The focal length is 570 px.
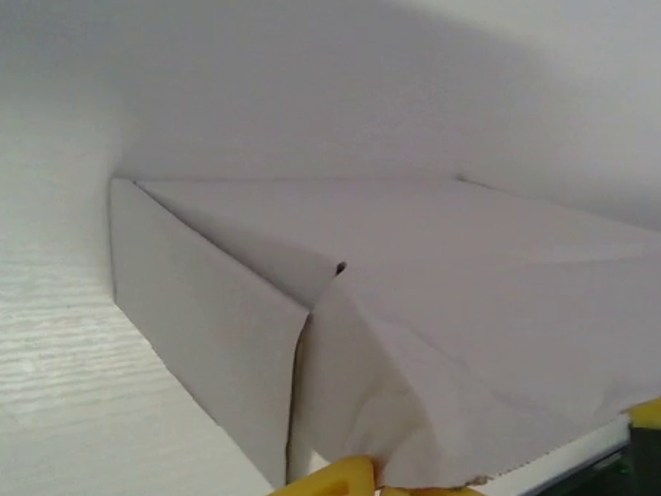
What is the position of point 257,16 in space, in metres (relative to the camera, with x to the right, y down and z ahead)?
(-0.023, -0.073, 0.186)

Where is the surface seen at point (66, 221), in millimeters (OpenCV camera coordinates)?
(-75, -7, 168)

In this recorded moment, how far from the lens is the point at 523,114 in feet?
0.93

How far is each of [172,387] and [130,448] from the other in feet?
0.08

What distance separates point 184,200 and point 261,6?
0.07 meters

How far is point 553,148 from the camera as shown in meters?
0.31

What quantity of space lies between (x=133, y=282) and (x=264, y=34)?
0.292 feet

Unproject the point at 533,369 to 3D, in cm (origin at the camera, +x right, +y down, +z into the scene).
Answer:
(3.7, 2.2, 10.1)

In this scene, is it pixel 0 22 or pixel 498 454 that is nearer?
pixel 498 454

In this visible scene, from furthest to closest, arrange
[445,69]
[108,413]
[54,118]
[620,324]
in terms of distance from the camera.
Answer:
[445,69], [108,413], [54,118], [620,324]

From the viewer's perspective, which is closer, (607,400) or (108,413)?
(607,400)

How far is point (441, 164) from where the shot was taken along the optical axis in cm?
25.7

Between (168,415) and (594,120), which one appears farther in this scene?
(594,120)

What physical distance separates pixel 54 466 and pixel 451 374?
0.15 m

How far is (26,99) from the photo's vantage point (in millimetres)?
155

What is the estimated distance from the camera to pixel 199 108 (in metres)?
0.18

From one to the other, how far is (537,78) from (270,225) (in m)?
0.21

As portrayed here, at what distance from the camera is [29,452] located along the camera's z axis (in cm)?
17.7

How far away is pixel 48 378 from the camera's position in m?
0.18

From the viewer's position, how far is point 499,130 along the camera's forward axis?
276mm

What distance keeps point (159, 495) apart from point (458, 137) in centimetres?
19.2

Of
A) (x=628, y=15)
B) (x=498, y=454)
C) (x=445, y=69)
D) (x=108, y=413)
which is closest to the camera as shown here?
(x=498, y=454)

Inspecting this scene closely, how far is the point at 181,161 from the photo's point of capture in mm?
184
